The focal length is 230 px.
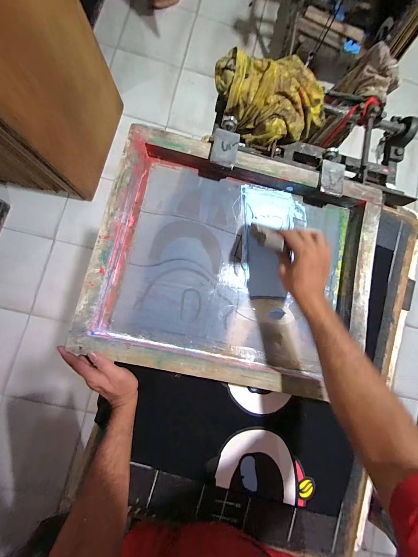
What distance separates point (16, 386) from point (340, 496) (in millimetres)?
1359

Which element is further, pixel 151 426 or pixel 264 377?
pixel 151 426

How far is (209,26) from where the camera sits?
1.47 metres

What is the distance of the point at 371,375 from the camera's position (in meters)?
0.32

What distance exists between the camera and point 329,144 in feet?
2.50

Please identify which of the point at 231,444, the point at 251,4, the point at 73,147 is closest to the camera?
the point at 231,444

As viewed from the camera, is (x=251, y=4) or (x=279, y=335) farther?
(x=251, y=4)

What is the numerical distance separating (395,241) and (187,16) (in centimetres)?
189.5

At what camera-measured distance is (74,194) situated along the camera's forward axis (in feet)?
3.96

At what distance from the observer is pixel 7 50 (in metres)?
0.68

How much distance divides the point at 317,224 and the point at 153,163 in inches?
15.83

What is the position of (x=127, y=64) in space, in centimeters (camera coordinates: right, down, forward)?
(-46.4, -121.7, 131.1)

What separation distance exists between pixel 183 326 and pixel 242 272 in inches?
6.69

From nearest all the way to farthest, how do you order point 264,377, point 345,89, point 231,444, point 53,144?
1. point 264,377
2. point 231,444
3. point 345,89
4. point 53,144

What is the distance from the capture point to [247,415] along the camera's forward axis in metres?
0.49

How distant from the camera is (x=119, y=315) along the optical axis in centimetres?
46.3

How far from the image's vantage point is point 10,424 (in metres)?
1.11

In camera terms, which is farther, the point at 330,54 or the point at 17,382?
the point at 330,54

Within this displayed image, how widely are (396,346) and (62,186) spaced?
4.795ft

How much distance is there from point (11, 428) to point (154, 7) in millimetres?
2507

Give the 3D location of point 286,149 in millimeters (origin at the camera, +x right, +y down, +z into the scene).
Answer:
(201, -335, 596)

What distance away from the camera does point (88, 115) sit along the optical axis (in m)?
1.04

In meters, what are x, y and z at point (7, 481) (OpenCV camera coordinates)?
(-0.973, 0.980, 1.113)
